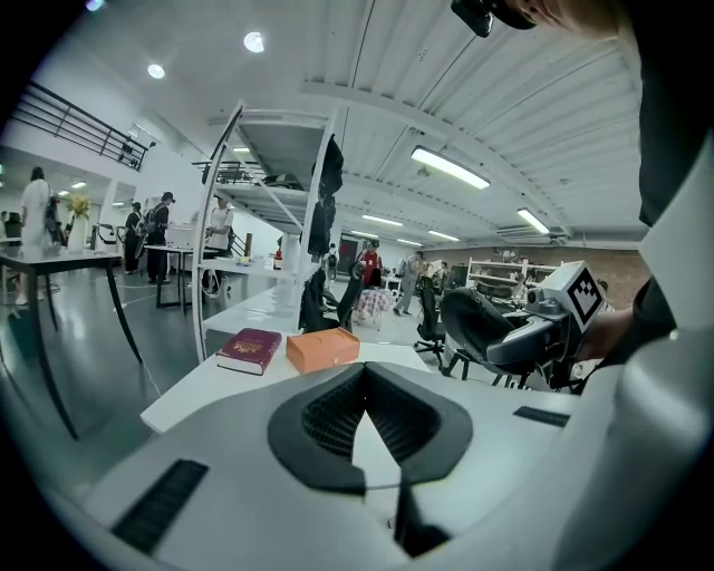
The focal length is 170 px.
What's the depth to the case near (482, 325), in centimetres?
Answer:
Approximately 16.6 centimetres.
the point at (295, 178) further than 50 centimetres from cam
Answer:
Yes.
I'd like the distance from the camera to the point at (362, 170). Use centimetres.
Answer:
Approximately 288.4 centimetres.
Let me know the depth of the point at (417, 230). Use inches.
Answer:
Approximately 179.4 inches.
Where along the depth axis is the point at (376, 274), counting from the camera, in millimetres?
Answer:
Approximately 3163 millimetres.
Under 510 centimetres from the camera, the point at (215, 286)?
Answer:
Yes.
